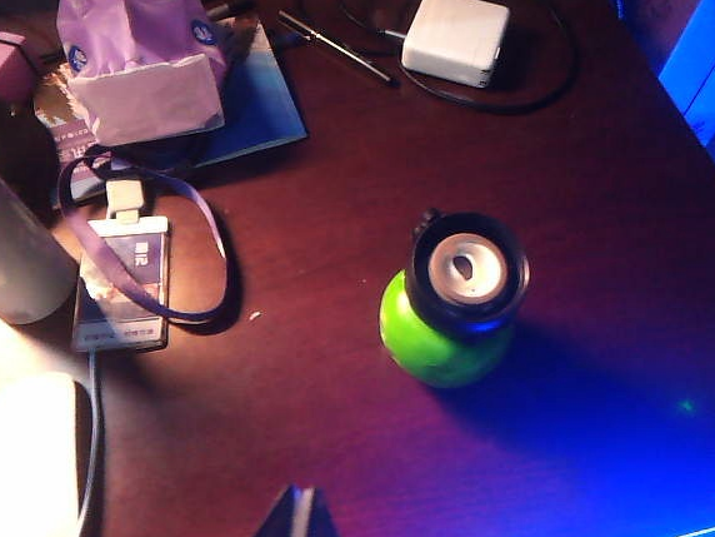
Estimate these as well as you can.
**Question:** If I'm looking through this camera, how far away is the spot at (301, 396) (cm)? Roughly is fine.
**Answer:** 37 cm

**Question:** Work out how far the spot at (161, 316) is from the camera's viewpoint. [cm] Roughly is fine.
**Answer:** 40 cm

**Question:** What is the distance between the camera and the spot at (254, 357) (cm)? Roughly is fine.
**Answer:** 39 cm

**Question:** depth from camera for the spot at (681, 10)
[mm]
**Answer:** 551 mm

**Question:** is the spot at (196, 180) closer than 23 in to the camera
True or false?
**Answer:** True

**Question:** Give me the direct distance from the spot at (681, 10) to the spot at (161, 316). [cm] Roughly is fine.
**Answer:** 55 cm

